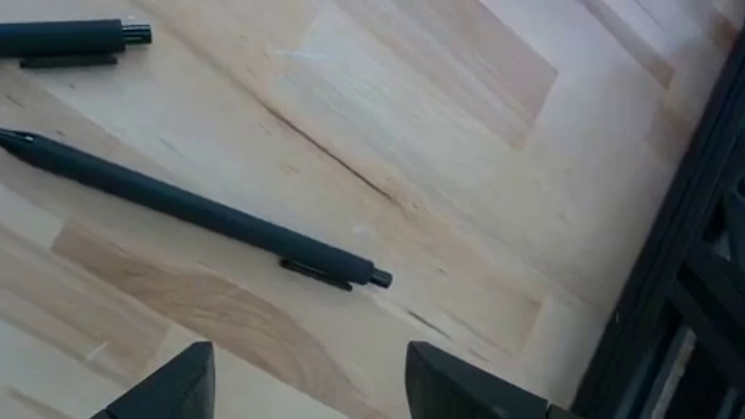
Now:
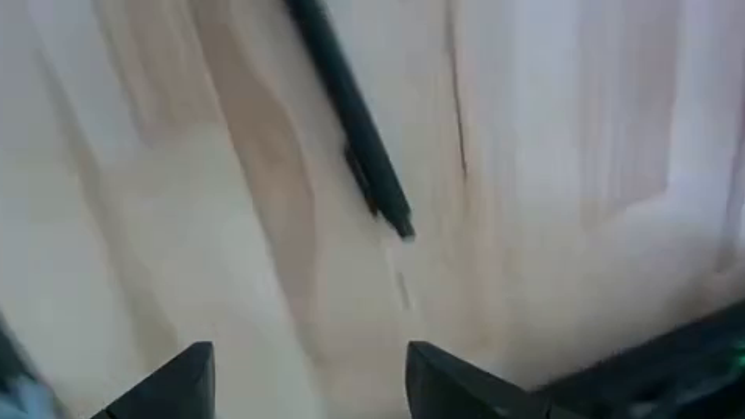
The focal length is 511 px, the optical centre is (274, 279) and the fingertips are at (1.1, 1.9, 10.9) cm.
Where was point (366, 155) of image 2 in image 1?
[301, 252]
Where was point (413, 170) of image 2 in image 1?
[347, 232]
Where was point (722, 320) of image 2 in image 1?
[712, 115]
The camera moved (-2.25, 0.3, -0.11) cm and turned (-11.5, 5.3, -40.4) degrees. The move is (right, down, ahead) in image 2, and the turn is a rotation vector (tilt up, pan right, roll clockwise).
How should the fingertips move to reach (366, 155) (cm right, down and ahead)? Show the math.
Same point in image 1: (301, 252)
Lens distortion: small
Without the rotation = (301, 252) rotated by (11.5, -5.3, 40.4) degrees = (304, 164)
Disparity in x = 304 - 366 = -62 px
Pixels from centre = 304 - 274 = 30 px
Depth = (focal length * move right - pixels from centre * move ahead) / disparity = (511 * (-2.25) - 30 * (-0.11)) / (-62) = (-1149.75 - (-3.3)) / (-62) = -1146.45 / (-62) = 18.5 cm
Right of the camera = (x - centre x) * depth / focal length = (366 - 274) * 18.5 / 511 = 3.3 cm
Down from the camera = (y - centre y) * depth / focal length = (155 - 279) * 18.5 / 511 = -4.5 cm
From the fingertips = (right, down, depth) - fingertips = (3.3, -4.5, 18.5) - (1.1, 1.9, 10.9) = (2.2, -6.4, 7.6) cm
Would the fingertips close on that exact spot? no
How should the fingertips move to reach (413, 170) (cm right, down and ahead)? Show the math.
Same point in image 1: (347, 232)
Lens distortion: small
Without the rotation = (347, 232) rotated by (11.5, -5.3, 40.4) degrees = (353, 179)
Disparity in x = 353 - 413 = -60 px
Pixels from centre = 353 - 274 = 79 px
Depth = (focal length * move right - pixels from centre * move ahead) / disparity = (511 * (-2.25) - 79 * (-0.11)) / (-60) = (-1149.75 - (-8.69)) / (-60) = -1141.06 / (-60) = 19.0 cm
Right of the camera = (x - centre x) * depth / focal length = (413 - 274) * 19.0 / 511 = 5.2 cm
Down from the camera = (y - centre y) * depth / focal length = (170 - 279) * 19.0 / 511 = -4.1 cm
From the fingertips = (right, down, depth) - fingertips = (5.2, -4.1, 19.0) - (1.1, 1.9, 10.9) = (4.1, -6.0, 8.1) cm
Would the fingertips close on that exact spot? no
